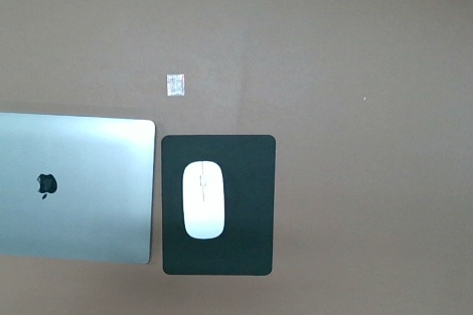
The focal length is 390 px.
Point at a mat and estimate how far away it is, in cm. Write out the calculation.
Position in the image: (248, 245)
Edge pixels: (218, 135), (218, 275)
Apparent size = 275 - 135 = 140 px
True size ~ 20.7 cm
Depth = focal length * true size / apparent size = 390 * 20.7 / 140 = 57.7 cm
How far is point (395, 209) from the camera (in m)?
0.56
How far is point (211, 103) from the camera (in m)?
0.55
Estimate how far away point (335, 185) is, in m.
0.56
